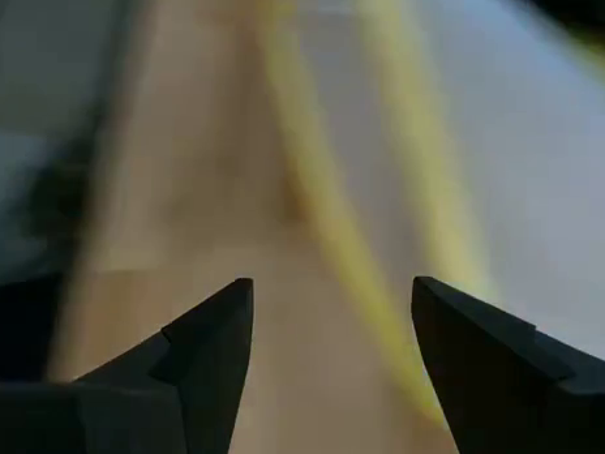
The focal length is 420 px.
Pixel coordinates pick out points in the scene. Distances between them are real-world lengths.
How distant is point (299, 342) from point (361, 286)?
51 millimetres

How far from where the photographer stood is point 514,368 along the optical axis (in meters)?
0.07

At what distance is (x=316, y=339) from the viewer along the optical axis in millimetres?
252

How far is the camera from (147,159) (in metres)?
0.33

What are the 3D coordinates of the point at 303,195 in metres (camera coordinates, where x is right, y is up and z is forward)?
(0.000, 0.022, 0.295)

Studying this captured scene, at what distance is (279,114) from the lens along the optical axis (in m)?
0.33

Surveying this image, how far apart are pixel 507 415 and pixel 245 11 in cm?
40.6

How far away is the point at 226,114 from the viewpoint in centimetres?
34.0

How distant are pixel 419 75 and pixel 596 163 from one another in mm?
135

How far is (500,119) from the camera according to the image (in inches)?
11.53

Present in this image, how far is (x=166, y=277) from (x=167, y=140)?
0.386ft

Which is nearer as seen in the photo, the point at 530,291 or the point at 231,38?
the point at 530,291

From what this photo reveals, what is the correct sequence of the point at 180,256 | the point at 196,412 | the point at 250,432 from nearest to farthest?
the point at 196,412 < the point at 250,432 < the point at 180,256

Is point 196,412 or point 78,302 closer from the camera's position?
point 196,412

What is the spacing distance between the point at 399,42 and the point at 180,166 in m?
0.20

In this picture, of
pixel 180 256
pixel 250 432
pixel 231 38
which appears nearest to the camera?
pixel 250 432

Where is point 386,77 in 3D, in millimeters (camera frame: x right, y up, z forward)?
(65, 115, 326)

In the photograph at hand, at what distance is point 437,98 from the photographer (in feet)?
1.01

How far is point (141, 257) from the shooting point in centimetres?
29.6

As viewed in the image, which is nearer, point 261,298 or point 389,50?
point 261,298

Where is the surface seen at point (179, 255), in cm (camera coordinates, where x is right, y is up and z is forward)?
(-8.6, -1.9, 29.2)

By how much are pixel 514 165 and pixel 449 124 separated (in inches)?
2.05

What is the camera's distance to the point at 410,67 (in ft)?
1.07
